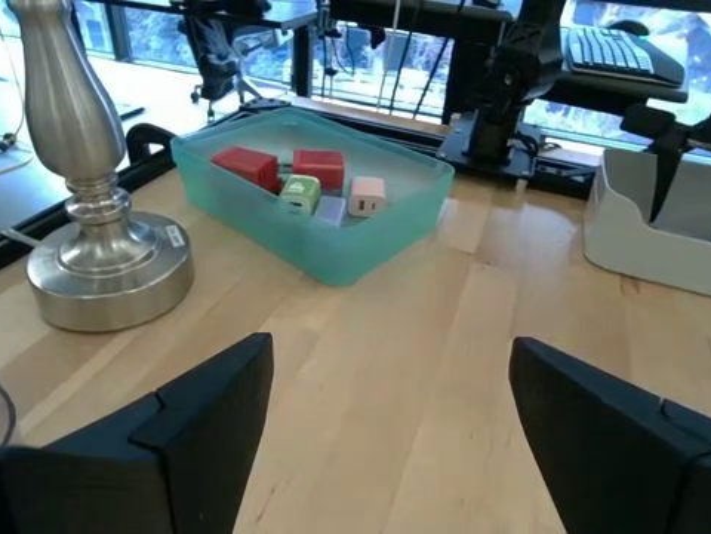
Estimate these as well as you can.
* **the green tray at (363, 251) z distance from camera:** 16.8 inches
* **depth to the point at (476, 177):** 25.3 inches
* **the big white-shaded lamp at (91, 195) distance from lens:** 13.7 inches
* **the point at (603, 97) camera distance:** 35.8 inches
* **the point at (243, 236) camera depth:** 19.2 inches
* **lens-to-point at (651, 97) distance:** 34.3 inches
* **range to the point at (419, 30):** 39.3 inches
* **depth of the point at (563, 300):** 17.5 inches
